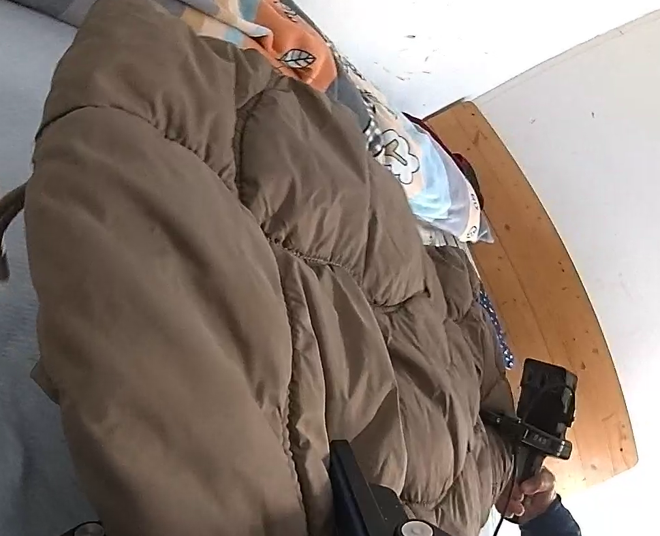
1. Could you estimate how far the spot at (80, 159) is from the camera?
8.4 cm
2. How far away from the viewer does the spot at (288, 49) sit?
55.5 cm
3. Checking: how far is the spot at (477, 161) from my camera right now?
137.3 cm
